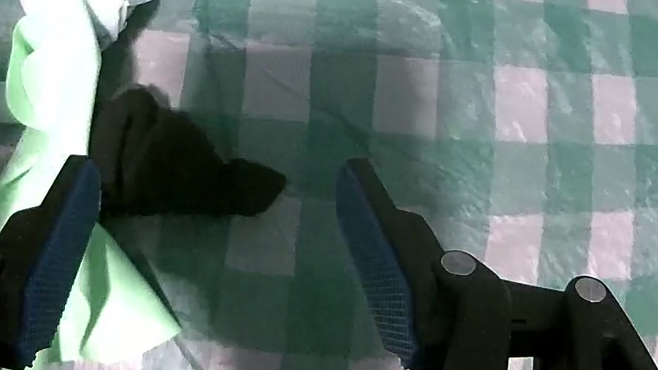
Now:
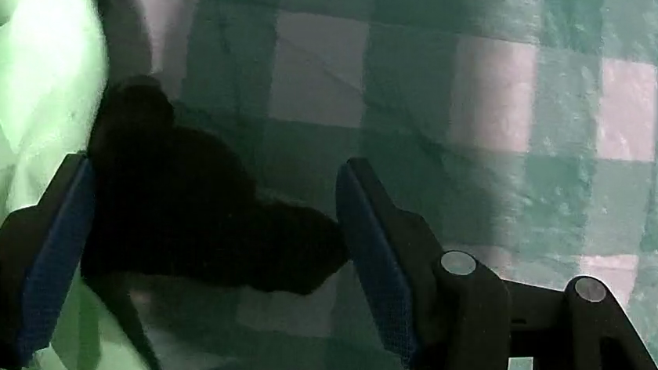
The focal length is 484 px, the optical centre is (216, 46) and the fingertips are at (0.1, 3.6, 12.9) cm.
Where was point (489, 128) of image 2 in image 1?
[403, 120]
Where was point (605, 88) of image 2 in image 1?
[499, 89]
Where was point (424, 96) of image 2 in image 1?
[354, 99]
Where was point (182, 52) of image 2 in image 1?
[180, 74]
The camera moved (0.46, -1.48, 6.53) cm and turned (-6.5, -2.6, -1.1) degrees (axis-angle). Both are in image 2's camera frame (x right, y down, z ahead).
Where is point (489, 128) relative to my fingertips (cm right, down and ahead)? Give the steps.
In image 1: (403, 120)
Lens distortion: too large to triangulate
Depth by eye ≈ 13.6 cm
Right of the camera ≈ 8.8 cm
Down from the camera ≈ 2.7 cm
From the fingertips = (right, down, depth) - fingertips = (8.8, 2.7, 13.6) - (0.1, 3.6, 12.9) = (8.7, -0.9, 0.7) cm
Between the fingers? no
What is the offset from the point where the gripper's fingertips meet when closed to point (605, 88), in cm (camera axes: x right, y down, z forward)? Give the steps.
In image 1: (499, 89)
Lens distortion: too large to triangulate
Depth by eye ≈ 12.8 cm
Right of the camera ≈ 13.6 cm
Down from the camera ≈ 1.5 cm
From the fingertips = (right, down, depth) - fingertips = (13.6, 1.5, 12.8) - (0.1, 3.6, 12.9) = (13.5, -2.1, -0.1) cm
Between the fingers? no
